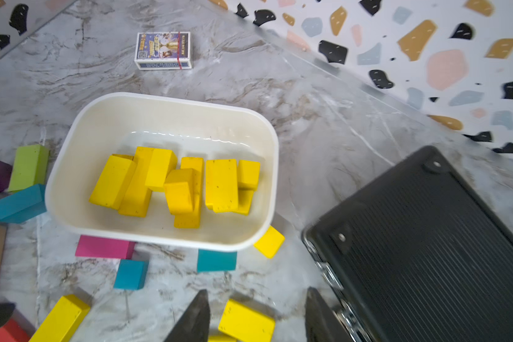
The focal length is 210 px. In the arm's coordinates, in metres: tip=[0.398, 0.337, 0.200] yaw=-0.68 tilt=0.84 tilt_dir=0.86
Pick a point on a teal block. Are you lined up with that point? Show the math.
Teal block: at (19, 206)
Where the gripper would land if lowered vertically: (253, 281)
Error right in the image ≈ -0.285 m
Error up in the image ≈ 0.074 m
Image right, in the arm's axes = (cos(yaw), sin(yaw)) = (cos(-0.68), sin(-0.68)) = (0.778, -0.629)
Image up, in the arm's axes = (-sin(yaw), cos(yaw)) = (0.629, 0.778)
Move = error right × image right + error up × image up = -0.285 × (0.778, -0.629) + 0.074 × (0.629, 0.778) = (-0.175, 0.237) m
New position = tip + move = (0.398, 0.337) + (-0.175, 0.237) = (0.223, 0.574) m
Distance to move = √((-0.175)² + 0.237²) = 0.295 m
Lined up (within 0.02 m)? 0.295 ≥ 0.02, so no
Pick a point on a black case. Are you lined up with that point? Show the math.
Black case: at (446, 294)
Where the gripper would land if lowered vertically: (253, 281)
Error right in the image ≈ 0.199 m
Error up in the image ≈ -0.008 m
Image right, in the arm's axes = (cos(yaw), sin(yaw)) = (cos(-0.68), sin(-0.68)) = (0.778, -0.629)
Image up, in the arm's axes = (-sin(yaw), cos(yaw)) = (0.629, 0.778)
Move = error right × image right + error up × image up = 0.199 × (0.778, -0.629) + (-0.008) × (0.629, 0.778) = (0.150, -0.131) m
New position = tip + move = (0.398, 0.337) + (0.150, -0.131) = (0.548, 0.206) m
Distance to move = √(0.150² + (-0.131)²) = 0.199 m
Lined up (within 0.02 m)? 0.199 ≥ 0.02, so no
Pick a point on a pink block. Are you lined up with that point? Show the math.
Pink block: at (93, 246)
Where the gripper would land if lowered vertically: (253, 281)
Error right in the image ≈ -0.196 m
Error up in the image ≈ 0.033 m
Image right, in the arm's axes = (cos(yaw), sin(yaw)) = (cos(-0.68), sin(-0.68)) = (0.778, -0.629)
Image up, in the arm's axes = (-sin(yaw), cos(yaw)) = (0.629, 0.778)
Move = error right × image right + error up × image up = -0.196 × (0.778, -0.629) + 0.033 × (0.629, 0.778) = (-0.132, 0.149) m
New position = tip + move = (0.398, 0.337) + (-0.132, 0.149) = (0.266, 0.486) m
Distance to move = √((-0.132)² + 0.149²) = 0.199 m
Lined up (within 0.02 m)? 0.199 ≥ 0.02, so no
